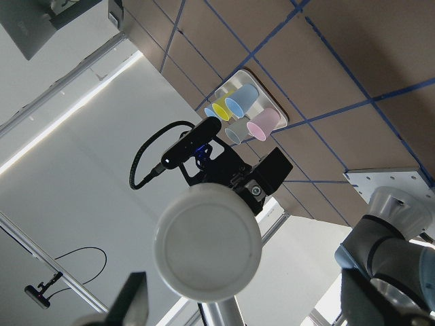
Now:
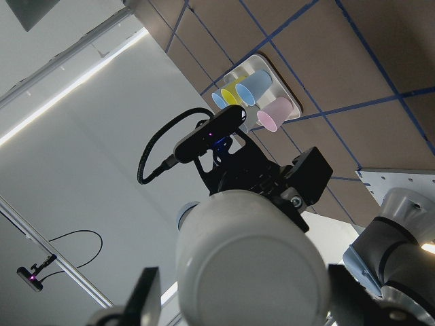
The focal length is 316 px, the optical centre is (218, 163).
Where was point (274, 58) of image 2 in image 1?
[258, 72]
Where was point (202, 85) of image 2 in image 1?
[196, 101]
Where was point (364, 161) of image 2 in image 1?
[350, 164]
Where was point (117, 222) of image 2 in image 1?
[121, 239]
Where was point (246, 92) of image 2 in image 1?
[235, 105]
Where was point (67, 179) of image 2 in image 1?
[71, 200]
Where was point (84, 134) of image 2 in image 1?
[86, 155]
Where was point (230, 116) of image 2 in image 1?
[208, 126]
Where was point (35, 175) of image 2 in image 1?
[39, 197]
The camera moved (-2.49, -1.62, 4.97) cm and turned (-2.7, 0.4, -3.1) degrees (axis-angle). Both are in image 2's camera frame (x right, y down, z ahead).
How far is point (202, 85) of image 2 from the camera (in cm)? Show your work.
Match in image 1: (196, 101)
Lens distortion: small
Corrected for the turn = (196, 101) rotated by (2.7, -0.4, 3.1) degrees = (197, 84)
Disparity in x = 197 - 202 = -5 px, too small to triangulate
Depth by eye ≈ 134.7 cm
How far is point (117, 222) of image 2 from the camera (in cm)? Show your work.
Match in image 1: (121, 239)
Lens distortion: small
Corrected for the turn = (121, 239) rotated by (2.7, -0.4, 3.1) degrees = (116, 218)
Disparity in y = 218 - 222 = -4 px, too small to triangulate
Depth by eye ≈ 230.6 cm
